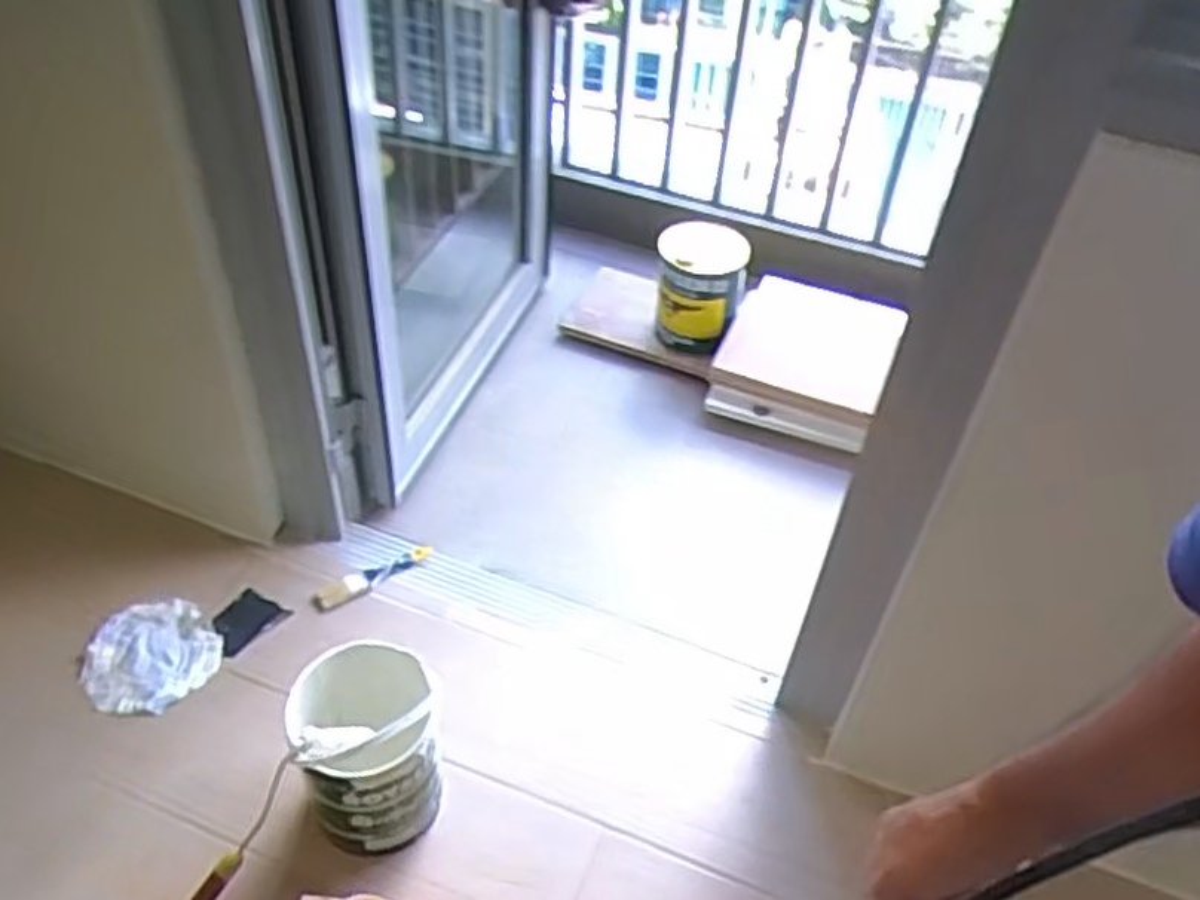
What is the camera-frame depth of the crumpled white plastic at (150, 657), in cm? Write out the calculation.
Opposite edges: (80, 657), (223, 657)
Physical span parallel to the image plane ≈ 19.7 cm
Span in the image = 223 - 80 = 143 px
Focal length ≈ 1000 px
Distance = focal length * physical span / span in the image = 1000 * 19.7 / 143 = 137.8 cm
